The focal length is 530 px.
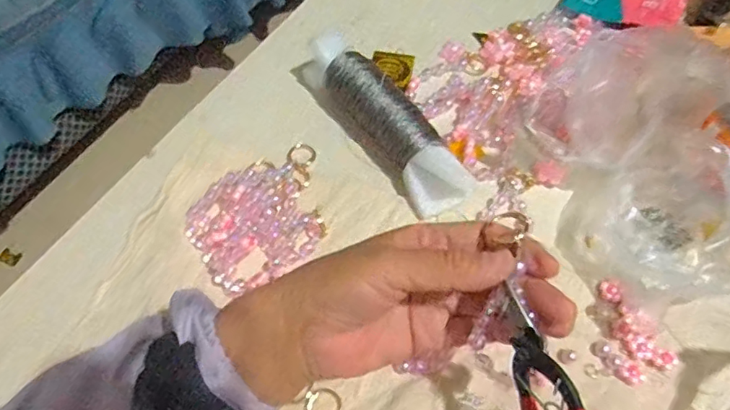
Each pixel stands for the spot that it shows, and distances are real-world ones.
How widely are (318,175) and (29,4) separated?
622 mm

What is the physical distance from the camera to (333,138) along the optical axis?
43.9cm

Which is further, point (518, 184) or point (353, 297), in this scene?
point (518, 184)

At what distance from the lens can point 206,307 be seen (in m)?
0.29

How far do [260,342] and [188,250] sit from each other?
0.470ft

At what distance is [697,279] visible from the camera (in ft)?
1.02

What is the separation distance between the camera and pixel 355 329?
270 millimetres

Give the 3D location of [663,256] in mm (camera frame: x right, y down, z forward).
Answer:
(214, 37, 375)

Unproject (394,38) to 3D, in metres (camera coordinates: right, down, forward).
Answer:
(0.029, -0.163, 0.514)

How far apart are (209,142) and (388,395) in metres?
0.24

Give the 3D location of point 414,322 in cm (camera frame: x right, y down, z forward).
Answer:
(2.8, 6.6, 29.6)

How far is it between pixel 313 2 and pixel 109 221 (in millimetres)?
283

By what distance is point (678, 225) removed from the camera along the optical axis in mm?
390

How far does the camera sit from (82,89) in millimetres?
924

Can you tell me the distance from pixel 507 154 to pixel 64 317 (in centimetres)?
34.9

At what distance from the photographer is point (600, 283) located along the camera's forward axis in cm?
36.6

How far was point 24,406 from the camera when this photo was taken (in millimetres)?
274

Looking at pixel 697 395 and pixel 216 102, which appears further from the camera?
pixel 216 102

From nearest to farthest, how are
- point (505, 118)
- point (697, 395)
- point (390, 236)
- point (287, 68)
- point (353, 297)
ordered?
point (353, 297) → point (390, 236) → point (697, 395) → point (505, 118) → point (287, 68)

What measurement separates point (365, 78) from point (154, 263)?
0.21 meters

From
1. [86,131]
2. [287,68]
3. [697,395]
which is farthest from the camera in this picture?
[86,131]

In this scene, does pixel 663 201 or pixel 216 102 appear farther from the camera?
pixel 216 102

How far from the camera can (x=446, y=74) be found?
0.47 meters
